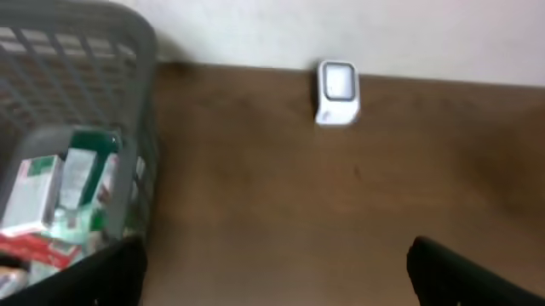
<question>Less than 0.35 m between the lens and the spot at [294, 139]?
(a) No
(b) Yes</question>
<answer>a</answer>
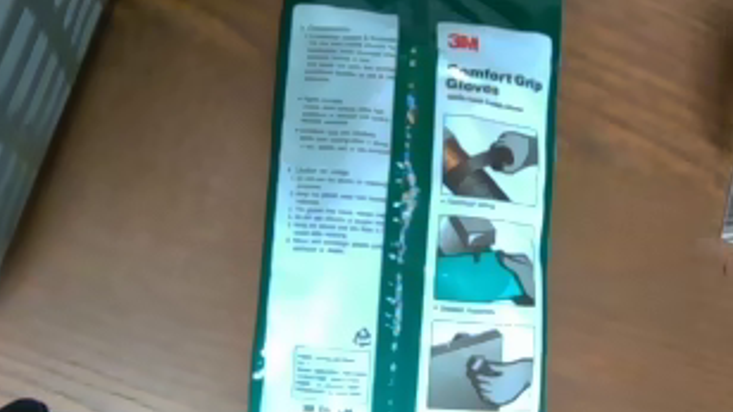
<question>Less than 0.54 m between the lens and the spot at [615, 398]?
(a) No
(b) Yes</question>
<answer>b</answer>
